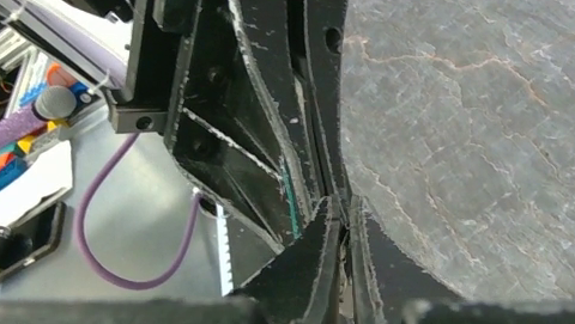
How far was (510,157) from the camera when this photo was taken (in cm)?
39.6

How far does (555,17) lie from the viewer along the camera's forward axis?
0.442m

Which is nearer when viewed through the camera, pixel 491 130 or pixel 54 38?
pixel 491 130

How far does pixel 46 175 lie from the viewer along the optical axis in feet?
2.572

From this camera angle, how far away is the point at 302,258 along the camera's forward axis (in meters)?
0.097

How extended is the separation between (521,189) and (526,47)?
0.485 ft

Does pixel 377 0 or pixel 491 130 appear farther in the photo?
pixel 377 0

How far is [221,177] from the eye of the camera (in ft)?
0.640

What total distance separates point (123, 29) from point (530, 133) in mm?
337

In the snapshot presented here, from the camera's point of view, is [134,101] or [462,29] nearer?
[134,101]

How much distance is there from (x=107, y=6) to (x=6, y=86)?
43.04 inches

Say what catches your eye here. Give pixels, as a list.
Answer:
- key (343, 287)

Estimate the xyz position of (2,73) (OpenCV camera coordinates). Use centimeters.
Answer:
(-62.3, -19.8, 121.9)

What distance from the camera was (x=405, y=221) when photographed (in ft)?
1.384

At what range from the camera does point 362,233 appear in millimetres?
110

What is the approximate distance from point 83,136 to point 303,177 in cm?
71.6

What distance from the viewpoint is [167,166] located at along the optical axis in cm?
64.6

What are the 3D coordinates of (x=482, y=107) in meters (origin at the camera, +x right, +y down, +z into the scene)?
(0.172, -0.048, 0.437)
